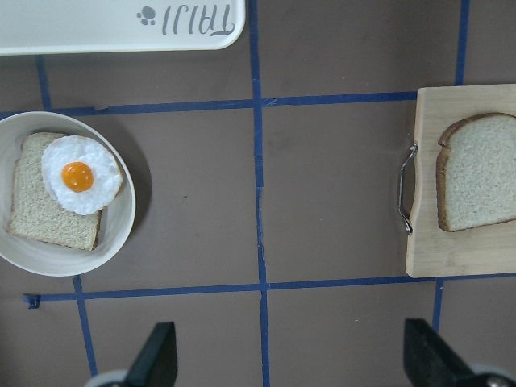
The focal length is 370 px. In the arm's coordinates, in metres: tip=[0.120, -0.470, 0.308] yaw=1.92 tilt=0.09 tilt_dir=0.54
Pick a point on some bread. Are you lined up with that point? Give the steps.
Bread: pixel (476, 171)
Going straight down, the gripper lands at: (265, 192)
Gap right in the image ≈ 0.246 m
Gap up in the image ≈ 0.023 m
Image right, in the arm's axes = (cos(yaw), sin(yaw)) = (cos(1.92), sin(1.92)) = (-0.342, 0.940)
Image up, in the arm's axes = (-sin(yaw), cos(yaw)) = (-0.940, -0.342)
Move = gap right · image right + gap up · image up = 0.246 · (-0.342, 0.940) + 0.023 · (-0.940, -0.342) = (-0.106, 0.223) m
New position = tip + move = (0.120, -0.470) + (-0.106, 0.223) = (0.014, -0.247) m
Length of the move = √((-0.106)² + 0.223²) = 0.247 m
Lined up (within 0.02 m)? 0.247 ≥ 0.02, so no
